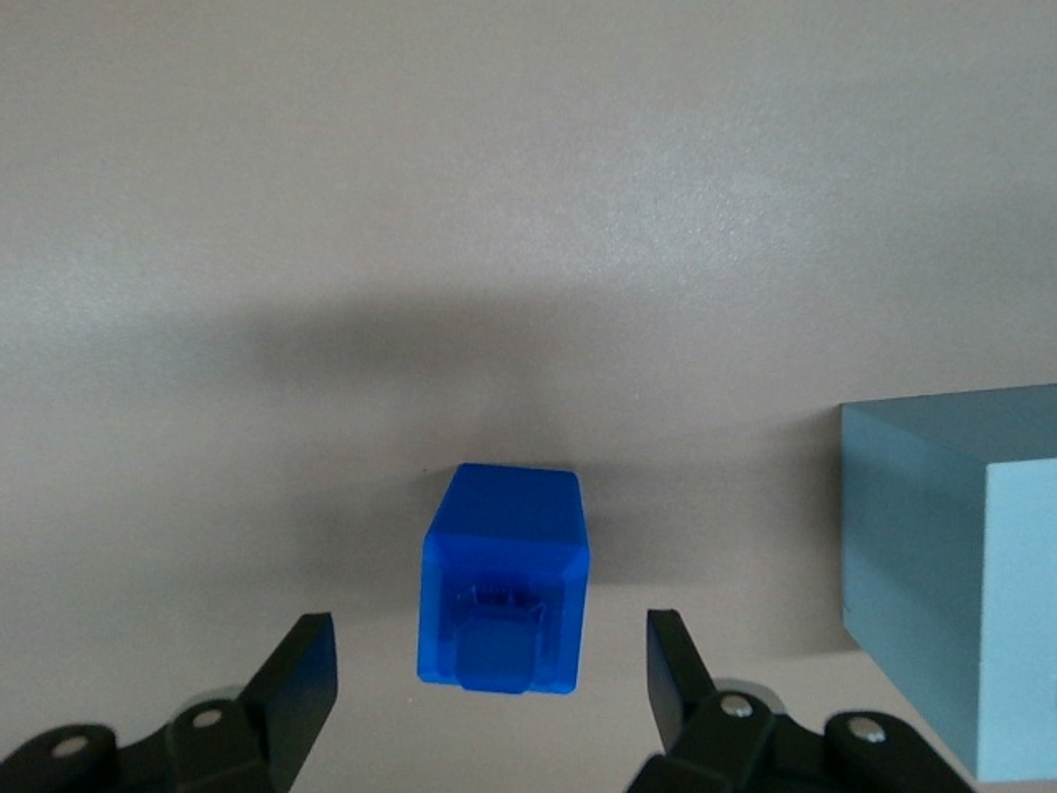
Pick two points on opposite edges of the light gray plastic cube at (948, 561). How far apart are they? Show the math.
Actual size: about 11.1 cm
Edge pixels: (948, 395), (948, 747)
Size in pixels = 747 - 395 = 352 px
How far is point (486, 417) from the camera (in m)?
0.235
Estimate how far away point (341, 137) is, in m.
0.218
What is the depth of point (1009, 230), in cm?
22.1
